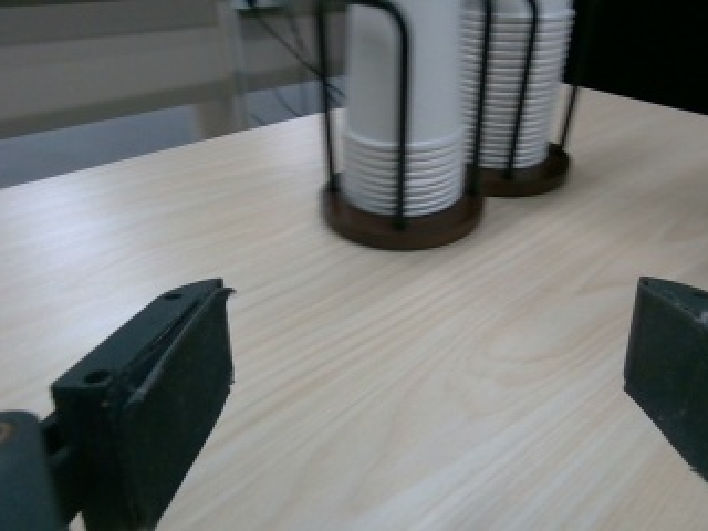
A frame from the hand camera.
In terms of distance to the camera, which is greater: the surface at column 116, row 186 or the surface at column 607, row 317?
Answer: The surface at column 116, row 186.
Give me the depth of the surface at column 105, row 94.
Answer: 136.9 cm.
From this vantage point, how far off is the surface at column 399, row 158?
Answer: 24.8 cm.
